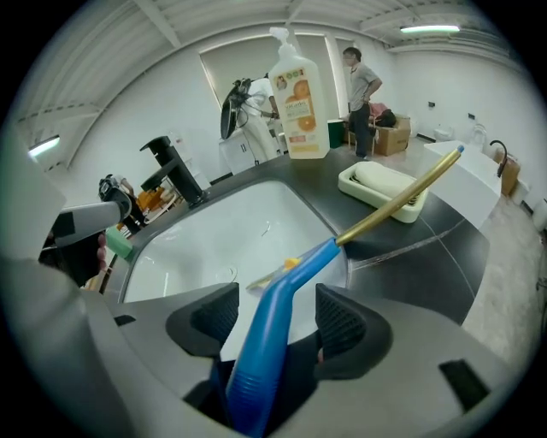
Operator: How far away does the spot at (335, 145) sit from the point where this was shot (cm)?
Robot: 231
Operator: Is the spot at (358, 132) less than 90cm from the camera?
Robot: no
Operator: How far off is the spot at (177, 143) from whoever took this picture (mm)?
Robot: 1722
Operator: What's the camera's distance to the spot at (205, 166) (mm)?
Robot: 2457
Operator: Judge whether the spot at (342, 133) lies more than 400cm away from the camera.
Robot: no
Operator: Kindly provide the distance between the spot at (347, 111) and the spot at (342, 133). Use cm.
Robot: 101
